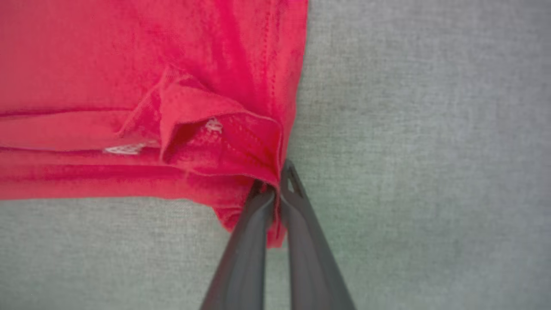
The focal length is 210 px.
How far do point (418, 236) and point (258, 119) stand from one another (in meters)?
0.10

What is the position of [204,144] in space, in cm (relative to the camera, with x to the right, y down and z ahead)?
(-3.0, -0.4, 9.0)

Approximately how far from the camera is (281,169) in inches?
3.64

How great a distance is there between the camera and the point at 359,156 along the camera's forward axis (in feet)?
0.33

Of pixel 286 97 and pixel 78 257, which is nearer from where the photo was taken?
pixel 286 97

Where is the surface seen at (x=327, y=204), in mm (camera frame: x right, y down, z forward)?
(27, 26, 106)

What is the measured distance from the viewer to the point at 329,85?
9.7 centimetres

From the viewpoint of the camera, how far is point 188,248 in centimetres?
11.2

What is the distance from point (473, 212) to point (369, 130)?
0.07m

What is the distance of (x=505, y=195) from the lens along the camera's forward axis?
0.10 metres

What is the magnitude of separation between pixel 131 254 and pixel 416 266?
0.16 metres

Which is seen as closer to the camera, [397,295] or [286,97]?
[286,97]

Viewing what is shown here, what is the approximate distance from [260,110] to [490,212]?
0.427 ft

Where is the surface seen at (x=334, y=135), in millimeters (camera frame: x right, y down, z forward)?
(29, -8, 101)

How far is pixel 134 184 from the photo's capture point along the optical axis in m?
0.10

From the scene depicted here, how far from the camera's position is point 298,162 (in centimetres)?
10.3

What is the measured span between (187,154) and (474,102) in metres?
0.14

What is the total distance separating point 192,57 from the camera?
0.305 feet

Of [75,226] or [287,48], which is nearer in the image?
[287,48]

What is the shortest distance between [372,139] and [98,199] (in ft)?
0.47

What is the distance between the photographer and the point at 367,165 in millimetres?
102
